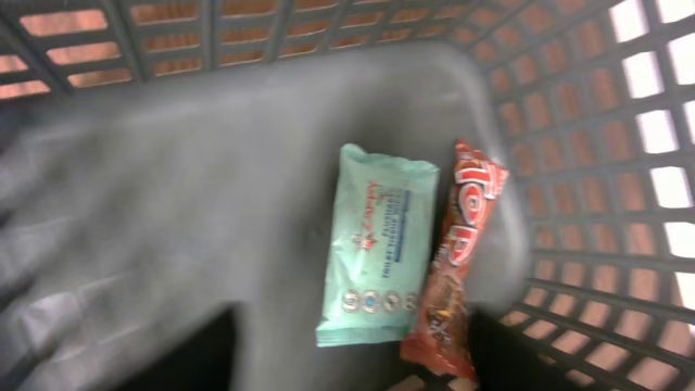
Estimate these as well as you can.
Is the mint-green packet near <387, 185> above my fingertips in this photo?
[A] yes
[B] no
A
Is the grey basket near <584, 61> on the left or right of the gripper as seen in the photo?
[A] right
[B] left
A
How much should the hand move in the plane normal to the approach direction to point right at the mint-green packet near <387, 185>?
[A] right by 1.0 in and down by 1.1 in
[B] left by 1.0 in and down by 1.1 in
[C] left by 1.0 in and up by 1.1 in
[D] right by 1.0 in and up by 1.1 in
A
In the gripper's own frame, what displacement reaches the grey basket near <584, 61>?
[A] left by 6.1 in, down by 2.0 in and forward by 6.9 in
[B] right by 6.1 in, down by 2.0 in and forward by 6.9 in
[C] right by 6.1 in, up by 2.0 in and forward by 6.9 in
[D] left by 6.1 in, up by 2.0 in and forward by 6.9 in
C
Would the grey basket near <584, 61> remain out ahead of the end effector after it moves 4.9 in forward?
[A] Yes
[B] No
A
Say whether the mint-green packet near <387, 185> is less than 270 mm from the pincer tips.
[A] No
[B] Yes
B
